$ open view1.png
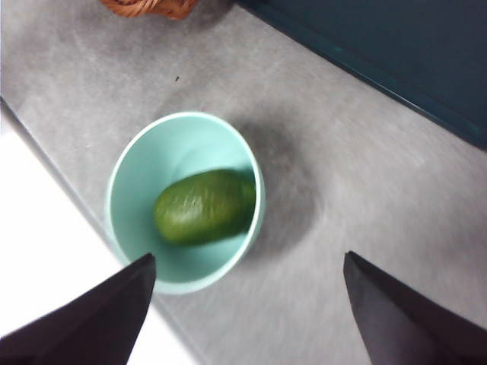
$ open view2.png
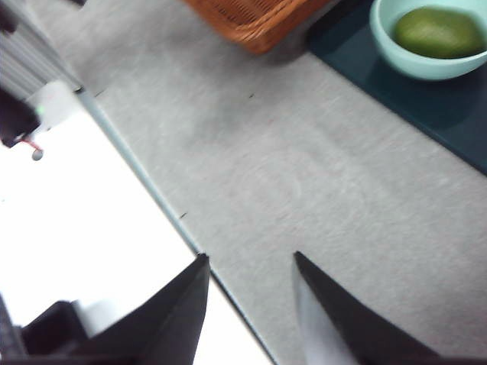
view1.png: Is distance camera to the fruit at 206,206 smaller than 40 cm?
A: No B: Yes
B: Yes
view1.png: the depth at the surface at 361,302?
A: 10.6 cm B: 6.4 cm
A: 10.6 cm
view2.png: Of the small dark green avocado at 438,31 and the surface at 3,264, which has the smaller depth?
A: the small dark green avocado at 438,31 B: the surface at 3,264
A: the small dark green avocado at 438,31
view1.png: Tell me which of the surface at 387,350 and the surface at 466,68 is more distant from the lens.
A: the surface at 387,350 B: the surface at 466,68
B: the surface at 466,68
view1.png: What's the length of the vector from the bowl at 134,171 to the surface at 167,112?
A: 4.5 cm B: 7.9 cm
B: 7.9 cm
